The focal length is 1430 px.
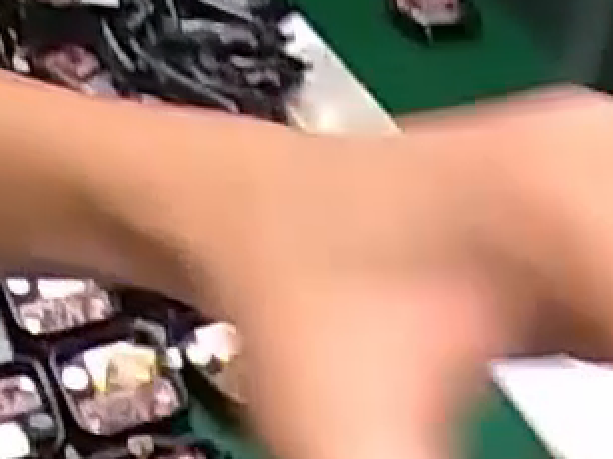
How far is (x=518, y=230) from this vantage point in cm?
22.4

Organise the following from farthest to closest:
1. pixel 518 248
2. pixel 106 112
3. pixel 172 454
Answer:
pixel 172 454 → pixel 106 112 → pixel 518 248

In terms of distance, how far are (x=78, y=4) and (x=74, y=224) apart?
1.078ft

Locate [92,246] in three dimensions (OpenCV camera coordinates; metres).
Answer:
(-0.046, 0.004, 0.306)

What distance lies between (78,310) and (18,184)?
0.177 meters

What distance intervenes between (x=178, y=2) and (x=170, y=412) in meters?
0.265

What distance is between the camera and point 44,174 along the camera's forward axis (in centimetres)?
30.5

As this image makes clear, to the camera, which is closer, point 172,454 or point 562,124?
point 562,124

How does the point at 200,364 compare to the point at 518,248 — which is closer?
the point at 518,248

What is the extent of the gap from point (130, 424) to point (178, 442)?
19mm

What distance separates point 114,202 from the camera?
0.950ft

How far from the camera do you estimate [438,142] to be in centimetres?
24.8

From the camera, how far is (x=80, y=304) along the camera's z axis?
1.586ft

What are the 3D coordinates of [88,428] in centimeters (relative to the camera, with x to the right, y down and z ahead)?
(-6.8, 6.2, 44.5)

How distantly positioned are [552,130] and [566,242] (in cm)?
2.0

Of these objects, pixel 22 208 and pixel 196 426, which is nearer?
pixel 22 208

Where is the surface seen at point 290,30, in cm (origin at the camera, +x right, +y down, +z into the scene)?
(-0.7, -8.8, 63.1)

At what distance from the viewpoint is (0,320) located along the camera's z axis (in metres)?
0.485

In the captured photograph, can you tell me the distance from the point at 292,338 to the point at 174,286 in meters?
0.050

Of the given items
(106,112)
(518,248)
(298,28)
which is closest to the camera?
(518,248)

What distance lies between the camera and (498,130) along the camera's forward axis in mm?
237

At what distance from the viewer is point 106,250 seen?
30.3 centimetres

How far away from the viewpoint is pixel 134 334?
0.472 metres
